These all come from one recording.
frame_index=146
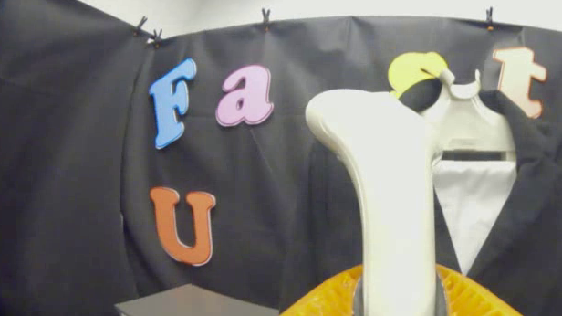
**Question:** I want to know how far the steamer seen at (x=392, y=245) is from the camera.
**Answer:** Approx. 10.9 cm

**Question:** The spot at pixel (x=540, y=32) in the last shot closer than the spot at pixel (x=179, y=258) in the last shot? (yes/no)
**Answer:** Yes

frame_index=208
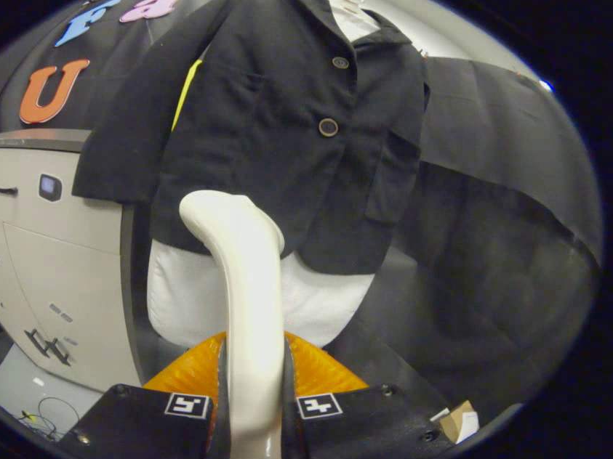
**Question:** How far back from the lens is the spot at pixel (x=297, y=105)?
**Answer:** Approx. 23.1 cm

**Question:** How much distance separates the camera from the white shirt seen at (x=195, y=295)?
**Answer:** Approx. 24.1 cm

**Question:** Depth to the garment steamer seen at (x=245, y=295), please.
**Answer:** Approx. 11.6 cm

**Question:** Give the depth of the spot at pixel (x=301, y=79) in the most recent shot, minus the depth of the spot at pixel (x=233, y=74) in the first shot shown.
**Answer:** -76.7 cm

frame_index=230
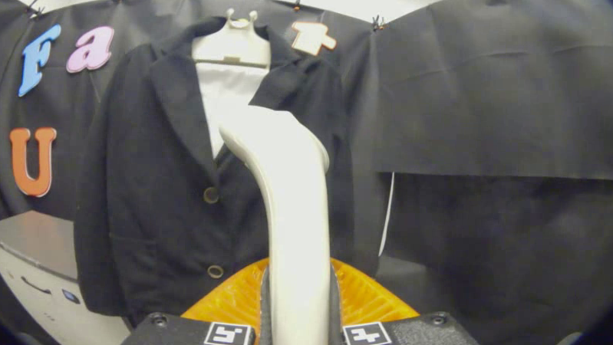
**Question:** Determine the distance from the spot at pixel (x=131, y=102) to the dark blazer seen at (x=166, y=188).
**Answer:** Approx. 16.2 cm

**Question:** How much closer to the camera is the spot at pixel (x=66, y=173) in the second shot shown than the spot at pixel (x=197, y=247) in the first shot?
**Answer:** 82.0 cm

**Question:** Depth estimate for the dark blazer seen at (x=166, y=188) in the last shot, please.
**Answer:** Approx. 29.3 cm

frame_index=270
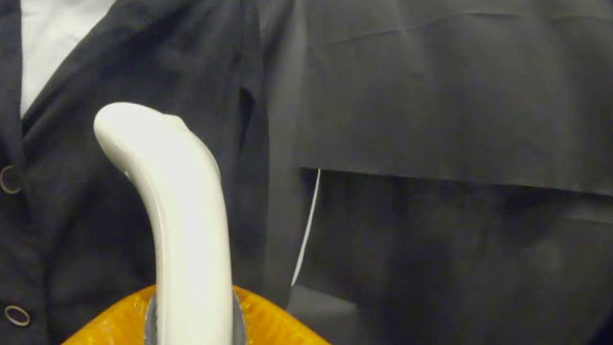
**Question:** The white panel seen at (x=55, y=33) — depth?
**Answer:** Approx. 16.9 cm

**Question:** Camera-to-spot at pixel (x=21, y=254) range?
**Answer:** Approx. 13.9 cm

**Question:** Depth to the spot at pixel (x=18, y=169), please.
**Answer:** Approx. 14.1 cm

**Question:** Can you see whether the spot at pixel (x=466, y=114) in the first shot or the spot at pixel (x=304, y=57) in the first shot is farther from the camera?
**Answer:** The spot at pixel (x=304, y=57) in the first shot

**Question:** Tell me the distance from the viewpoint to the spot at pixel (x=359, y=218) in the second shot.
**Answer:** Approx. 31.2 cm

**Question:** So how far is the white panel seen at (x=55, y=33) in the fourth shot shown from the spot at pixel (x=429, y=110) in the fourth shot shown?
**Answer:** Approx. 63.3 cm

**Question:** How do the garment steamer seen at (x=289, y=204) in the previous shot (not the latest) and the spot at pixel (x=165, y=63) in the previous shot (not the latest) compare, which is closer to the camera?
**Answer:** The garment steamer seen at (x=289, y=204) in the previous shot (not the latest)

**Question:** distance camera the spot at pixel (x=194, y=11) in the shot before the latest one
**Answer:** Approx. 67.5 cm

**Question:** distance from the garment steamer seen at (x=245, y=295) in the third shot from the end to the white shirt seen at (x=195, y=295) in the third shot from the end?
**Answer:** Approx. 16.6 cm

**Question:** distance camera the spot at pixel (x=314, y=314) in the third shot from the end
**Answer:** Approx. 32.6 cm

